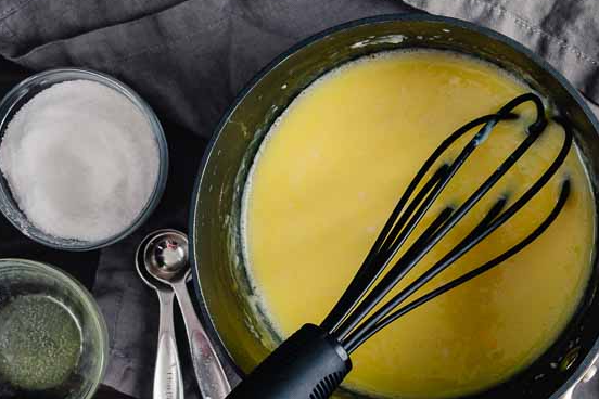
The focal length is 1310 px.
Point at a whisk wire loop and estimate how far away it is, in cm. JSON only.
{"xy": [412, 211], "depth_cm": 58.5}
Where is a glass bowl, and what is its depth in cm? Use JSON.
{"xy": [2, 184], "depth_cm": 63.0}
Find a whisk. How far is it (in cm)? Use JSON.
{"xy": [336, 336], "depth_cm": 51.6}
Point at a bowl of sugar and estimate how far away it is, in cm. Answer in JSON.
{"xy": [75, 159], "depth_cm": 62.3}
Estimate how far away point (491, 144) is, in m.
0.598
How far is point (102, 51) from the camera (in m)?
0.628
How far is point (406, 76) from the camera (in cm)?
60.5
